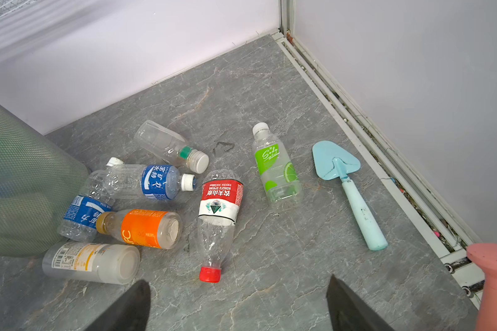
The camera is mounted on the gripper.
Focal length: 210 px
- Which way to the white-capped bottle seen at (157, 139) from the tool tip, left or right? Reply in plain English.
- Measured against the claw, the white-capped bottle seen at (157, 139) lies left.
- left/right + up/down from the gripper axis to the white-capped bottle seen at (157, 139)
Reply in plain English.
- The in-plane displacement from the gripper axis to the white-capped bottle seen at (157, 139) amounts to 6.2 inches to the left and 1.8 inches down.
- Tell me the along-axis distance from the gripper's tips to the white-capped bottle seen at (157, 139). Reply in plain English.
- Projected onto the approach axis, the distance from the fingertips to the white-capped bottle seen at (157, 139) comes to 13.5 inches.
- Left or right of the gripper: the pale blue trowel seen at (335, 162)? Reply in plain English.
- From the hand's current position, the pale blue trowel seen at (335, 162) is to the right.
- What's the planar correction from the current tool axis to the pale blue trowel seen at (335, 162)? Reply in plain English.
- To center the pale blue trowel seen at (335, 162) on the tool axis, the gripper moves 6.6 inches to the right and 2.3 inches down.
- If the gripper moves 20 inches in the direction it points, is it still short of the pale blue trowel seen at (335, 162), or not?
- no
